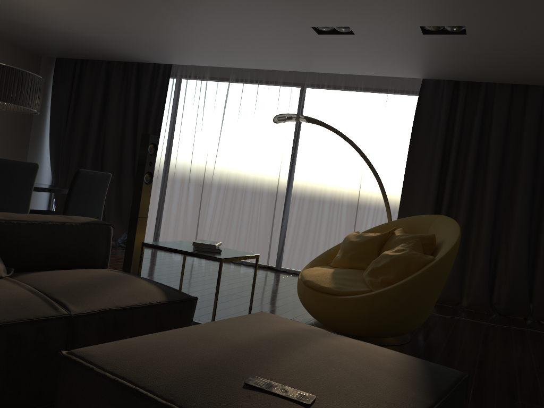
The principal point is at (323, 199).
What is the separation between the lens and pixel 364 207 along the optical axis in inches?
232

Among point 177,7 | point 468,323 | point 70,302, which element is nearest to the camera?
point 70,302

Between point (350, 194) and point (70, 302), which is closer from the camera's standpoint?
point (70, 302)

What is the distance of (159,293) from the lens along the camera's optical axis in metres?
2.33

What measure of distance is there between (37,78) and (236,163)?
2695 mm

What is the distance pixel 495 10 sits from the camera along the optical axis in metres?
3.35

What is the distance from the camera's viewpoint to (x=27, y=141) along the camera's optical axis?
22.1ft

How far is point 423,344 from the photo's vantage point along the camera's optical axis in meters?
3.58

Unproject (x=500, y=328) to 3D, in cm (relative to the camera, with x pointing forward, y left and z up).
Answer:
(455, -173, -125)

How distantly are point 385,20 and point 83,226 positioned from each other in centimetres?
271

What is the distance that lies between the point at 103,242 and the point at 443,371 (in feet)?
6.89

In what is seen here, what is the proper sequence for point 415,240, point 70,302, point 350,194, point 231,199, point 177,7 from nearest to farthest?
1. point 70,302
2. point 415,240
3. point 177,7
4. point 350,194
5. point 231,199

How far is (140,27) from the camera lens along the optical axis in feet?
15.8

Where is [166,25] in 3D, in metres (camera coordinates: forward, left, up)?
(4.67, 1.57, 1.73)

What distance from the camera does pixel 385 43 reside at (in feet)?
14.1

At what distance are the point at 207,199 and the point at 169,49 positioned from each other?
202cm

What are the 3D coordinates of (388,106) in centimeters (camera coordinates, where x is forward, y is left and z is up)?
(578, -81, 115)

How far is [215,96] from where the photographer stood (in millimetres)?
6483

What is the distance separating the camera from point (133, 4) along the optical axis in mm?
4216

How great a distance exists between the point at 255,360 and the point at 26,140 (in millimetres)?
6749

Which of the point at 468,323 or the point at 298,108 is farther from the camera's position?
the point at 298,108

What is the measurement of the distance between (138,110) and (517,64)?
16.4 feet

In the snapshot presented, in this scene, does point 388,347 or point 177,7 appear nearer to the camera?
point 388,347
